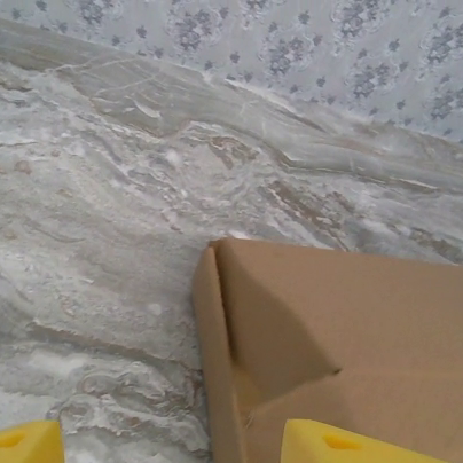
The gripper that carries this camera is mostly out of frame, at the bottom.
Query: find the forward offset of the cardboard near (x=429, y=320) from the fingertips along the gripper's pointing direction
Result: 15.9cm
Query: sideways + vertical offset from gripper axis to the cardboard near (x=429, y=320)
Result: right: 15.2cm and down: 6.6cm
